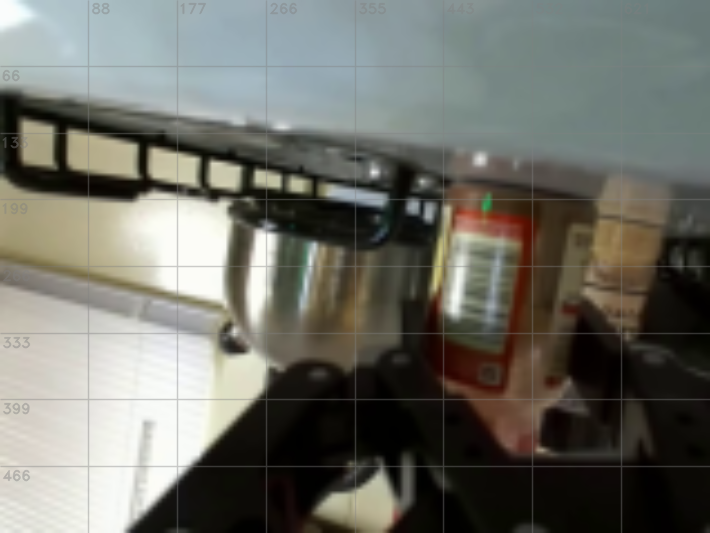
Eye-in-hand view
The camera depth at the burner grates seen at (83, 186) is 0.195 m.
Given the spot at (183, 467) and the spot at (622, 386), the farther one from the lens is the spot at (183, 467).
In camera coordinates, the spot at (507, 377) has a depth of 0.141 m.
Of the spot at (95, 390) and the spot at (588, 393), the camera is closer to the spot at (588, 393).
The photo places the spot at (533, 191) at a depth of 0.136 m.
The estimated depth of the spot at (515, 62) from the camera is 0.072 m.
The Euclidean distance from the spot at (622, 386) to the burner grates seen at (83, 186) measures 0.180 m.
